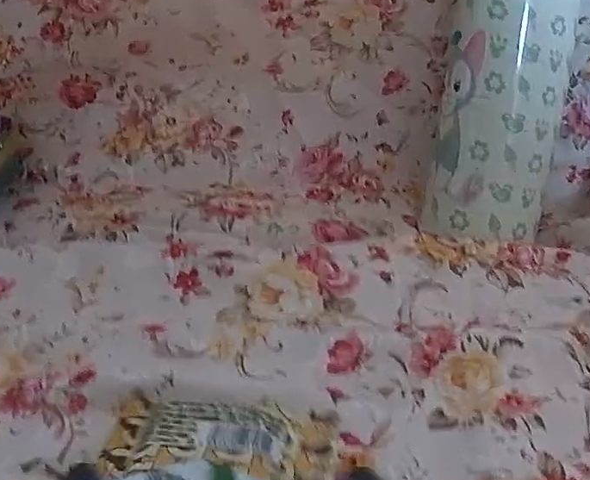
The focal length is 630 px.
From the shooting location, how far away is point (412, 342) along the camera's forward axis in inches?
9.36

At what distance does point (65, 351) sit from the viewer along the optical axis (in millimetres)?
229

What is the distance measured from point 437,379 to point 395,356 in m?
0.019

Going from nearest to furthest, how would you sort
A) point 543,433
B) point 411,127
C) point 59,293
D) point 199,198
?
point 543,433 → point 59,293 → point 199,198 → point 411,127

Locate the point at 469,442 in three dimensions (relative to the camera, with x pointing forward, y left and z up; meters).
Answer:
(0.194, -0.057, -0.063)

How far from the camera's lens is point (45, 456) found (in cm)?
18.5

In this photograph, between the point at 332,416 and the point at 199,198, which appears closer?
the point at 332,416

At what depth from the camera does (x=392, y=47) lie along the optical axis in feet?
1.210

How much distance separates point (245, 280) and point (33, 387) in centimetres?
10.0

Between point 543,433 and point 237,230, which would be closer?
point 543,433

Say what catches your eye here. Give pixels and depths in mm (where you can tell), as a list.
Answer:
- pale green flask [501,74]: 293 mm
- yellow patterned packet [209,436]

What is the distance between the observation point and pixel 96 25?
357 mm

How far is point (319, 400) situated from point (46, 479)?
0.094 meters

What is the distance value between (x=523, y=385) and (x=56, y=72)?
0.324m

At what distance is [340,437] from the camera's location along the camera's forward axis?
7.77 inches

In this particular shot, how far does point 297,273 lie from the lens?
0.899ft

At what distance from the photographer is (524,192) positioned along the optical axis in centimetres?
30.9

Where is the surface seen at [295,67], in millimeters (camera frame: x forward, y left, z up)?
(379, -2, 104)
